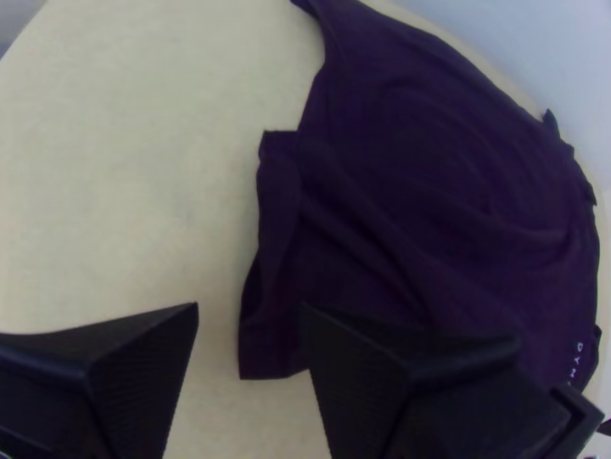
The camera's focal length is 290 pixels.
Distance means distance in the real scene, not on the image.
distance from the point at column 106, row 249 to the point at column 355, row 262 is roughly 5.5 inches
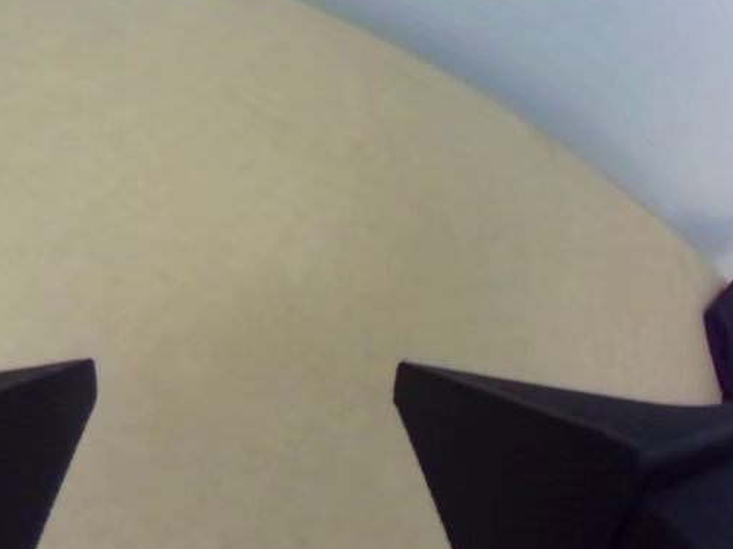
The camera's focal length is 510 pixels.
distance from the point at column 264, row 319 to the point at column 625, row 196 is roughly 19.5 inches
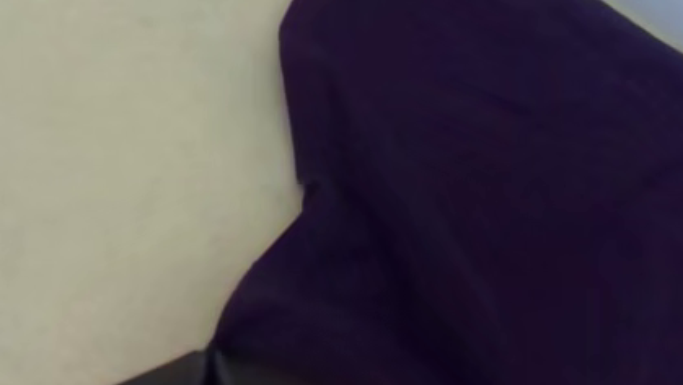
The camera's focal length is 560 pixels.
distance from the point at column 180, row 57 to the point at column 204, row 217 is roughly 3.4 inches
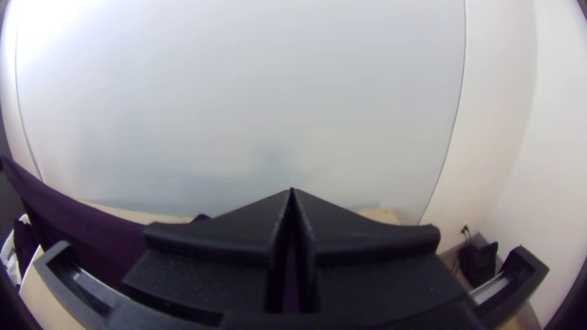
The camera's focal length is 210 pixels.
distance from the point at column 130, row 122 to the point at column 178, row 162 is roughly 7.1 inches
